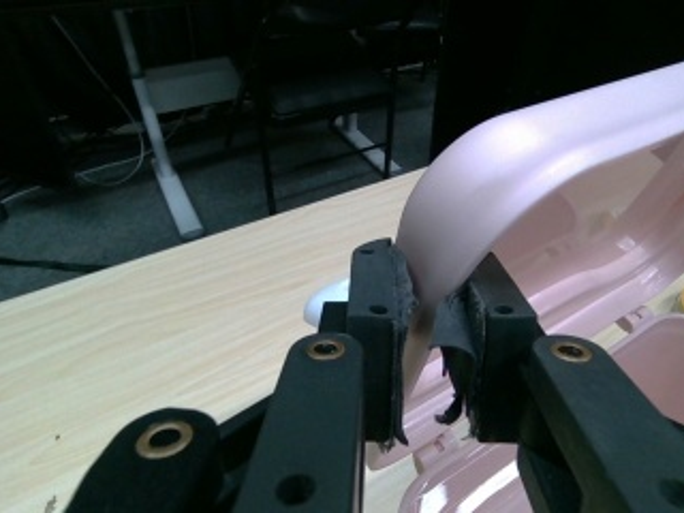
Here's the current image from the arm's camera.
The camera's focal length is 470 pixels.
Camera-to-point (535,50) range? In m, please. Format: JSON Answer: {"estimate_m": 1.30}
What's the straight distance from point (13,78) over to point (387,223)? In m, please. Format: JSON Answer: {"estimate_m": 1.22}
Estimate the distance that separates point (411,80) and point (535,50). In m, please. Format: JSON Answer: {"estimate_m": 1.25}
